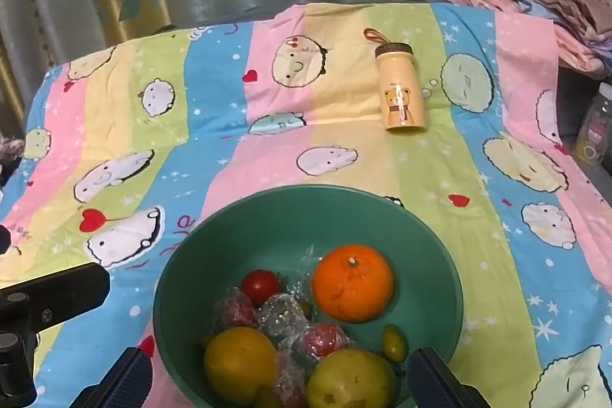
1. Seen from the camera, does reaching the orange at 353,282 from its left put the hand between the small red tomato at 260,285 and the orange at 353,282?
yes
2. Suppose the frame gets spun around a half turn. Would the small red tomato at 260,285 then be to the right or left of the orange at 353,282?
right
